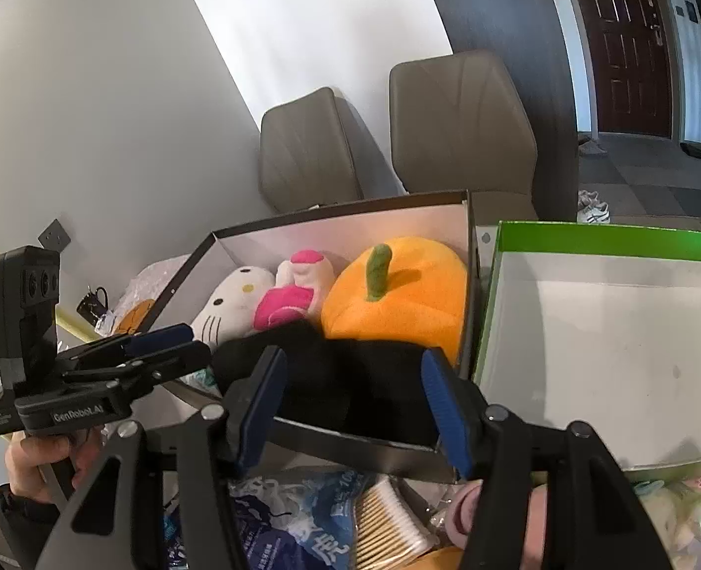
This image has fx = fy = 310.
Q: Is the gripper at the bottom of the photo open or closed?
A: The gripper is open.
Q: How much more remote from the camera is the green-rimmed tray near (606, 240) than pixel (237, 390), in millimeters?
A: 106 mm
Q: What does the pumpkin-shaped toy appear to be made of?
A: Soft plush fabric.
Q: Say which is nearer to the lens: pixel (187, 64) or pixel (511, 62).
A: pixel (511, 62)
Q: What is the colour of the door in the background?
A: The door is dark reddish-brown.
